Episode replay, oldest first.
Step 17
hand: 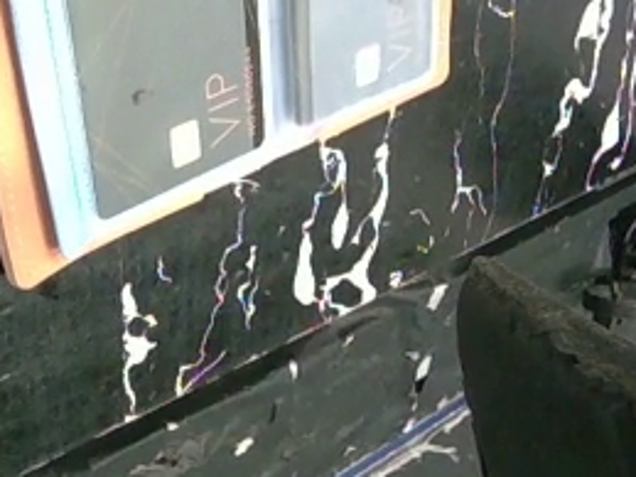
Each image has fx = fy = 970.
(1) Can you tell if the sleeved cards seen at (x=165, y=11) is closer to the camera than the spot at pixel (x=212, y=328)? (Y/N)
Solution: Y
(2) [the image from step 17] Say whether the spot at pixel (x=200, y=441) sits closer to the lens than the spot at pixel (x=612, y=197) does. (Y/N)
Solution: Y
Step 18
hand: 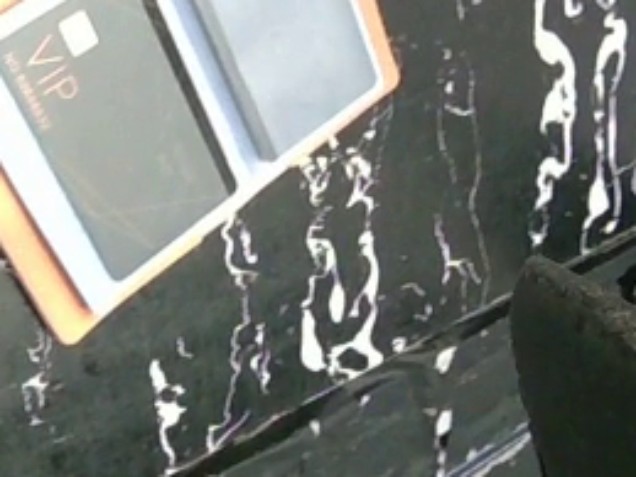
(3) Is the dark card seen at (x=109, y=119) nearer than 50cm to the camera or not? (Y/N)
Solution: Y
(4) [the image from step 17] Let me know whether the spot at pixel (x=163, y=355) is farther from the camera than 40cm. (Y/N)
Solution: N
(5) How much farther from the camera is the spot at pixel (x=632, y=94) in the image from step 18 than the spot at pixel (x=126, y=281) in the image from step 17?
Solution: 21.7cm
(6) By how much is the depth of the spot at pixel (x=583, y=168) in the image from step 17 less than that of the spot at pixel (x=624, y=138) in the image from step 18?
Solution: 6.4cm
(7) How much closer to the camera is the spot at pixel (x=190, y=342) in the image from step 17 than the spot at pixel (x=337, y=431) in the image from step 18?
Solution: 11.7cm
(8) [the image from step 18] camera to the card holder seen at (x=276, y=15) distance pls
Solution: about 31.0cm
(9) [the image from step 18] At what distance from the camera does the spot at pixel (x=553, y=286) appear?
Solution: about 13.4cm
